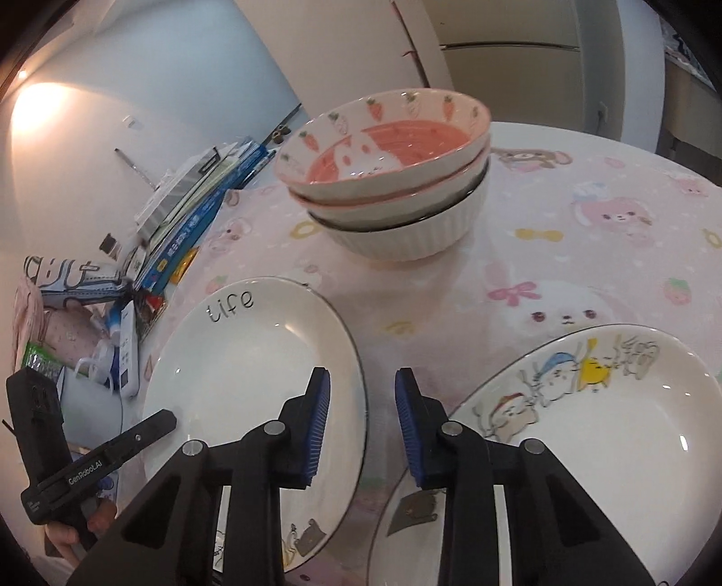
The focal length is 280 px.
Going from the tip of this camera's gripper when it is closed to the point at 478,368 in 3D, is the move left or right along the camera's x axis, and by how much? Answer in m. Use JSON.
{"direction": "right", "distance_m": 0.060}

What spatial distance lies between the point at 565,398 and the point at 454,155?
0.387ft

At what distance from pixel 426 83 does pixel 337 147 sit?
1.190m

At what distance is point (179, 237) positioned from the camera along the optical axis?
32.3cm

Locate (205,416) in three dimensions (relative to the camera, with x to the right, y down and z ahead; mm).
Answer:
(-122, 89, 182)

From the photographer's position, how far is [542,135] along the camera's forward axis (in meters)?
0.204

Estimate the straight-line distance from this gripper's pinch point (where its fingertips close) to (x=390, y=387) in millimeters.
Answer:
26

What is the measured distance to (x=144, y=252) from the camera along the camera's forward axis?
0.300m

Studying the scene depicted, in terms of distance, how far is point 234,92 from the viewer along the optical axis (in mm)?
2039

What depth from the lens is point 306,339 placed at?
174mm

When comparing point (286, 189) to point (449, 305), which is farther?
point (286, 189)

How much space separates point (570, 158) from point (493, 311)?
0.617 ft

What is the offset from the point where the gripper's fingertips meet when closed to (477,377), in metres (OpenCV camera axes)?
(0.059, 0.002, 0.002)

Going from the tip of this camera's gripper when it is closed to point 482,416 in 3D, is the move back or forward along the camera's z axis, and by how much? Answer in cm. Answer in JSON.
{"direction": "back", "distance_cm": 2.9}

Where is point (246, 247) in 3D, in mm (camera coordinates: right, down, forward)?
(-123, -61, 277)

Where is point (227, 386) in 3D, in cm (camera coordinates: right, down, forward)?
(-10.4, 6.4, 19.1)

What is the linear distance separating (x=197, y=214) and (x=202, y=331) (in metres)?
0.226

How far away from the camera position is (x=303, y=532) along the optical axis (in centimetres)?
10.2

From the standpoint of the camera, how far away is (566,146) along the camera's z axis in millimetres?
185

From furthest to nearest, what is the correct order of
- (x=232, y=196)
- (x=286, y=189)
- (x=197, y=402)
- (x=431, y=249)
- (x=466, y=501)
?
(x=232, y=196) → (x=286, y=189) → (x=197, y=402) → (x=431, y=249) → (x=466, y=501)

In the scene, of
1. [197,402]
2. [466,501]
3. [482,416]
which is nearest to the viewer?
[466,501]

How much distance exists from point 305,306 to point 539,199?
0.190 metres

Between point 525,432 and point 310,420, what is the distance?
94 millimetres

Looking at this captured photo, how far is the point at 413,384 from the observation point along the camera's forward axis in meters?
0.102

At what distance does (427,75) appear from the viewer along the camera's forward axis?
89.0cm

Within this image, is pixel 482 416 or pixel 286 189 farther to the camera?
pixel 286 189

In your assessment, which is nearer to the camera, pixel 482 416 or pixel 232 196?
pixel 482 416
